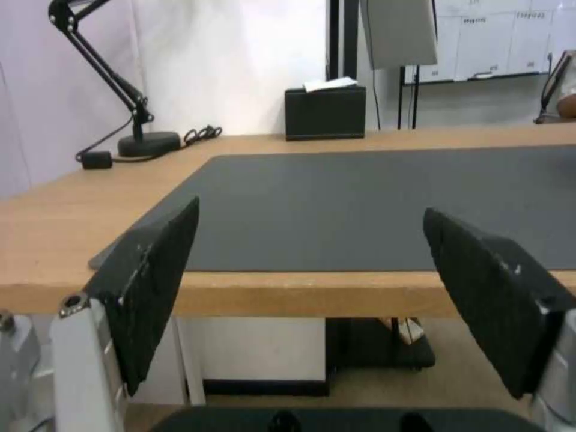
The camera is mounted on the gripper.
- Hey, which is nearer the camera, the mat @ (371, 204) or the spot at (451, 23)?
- the mat @ (371, 204)
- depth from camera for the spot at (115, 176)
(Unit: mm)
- around 554mm
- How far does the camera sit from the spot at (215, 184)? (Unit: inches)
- around 18.7in
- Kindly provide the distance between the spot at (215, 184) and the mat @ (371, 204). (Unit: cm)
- around 24.8cm
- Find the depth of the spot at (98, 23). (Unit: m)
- around 0.805m
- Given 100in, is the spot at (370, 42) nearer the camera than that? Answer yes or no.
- yes
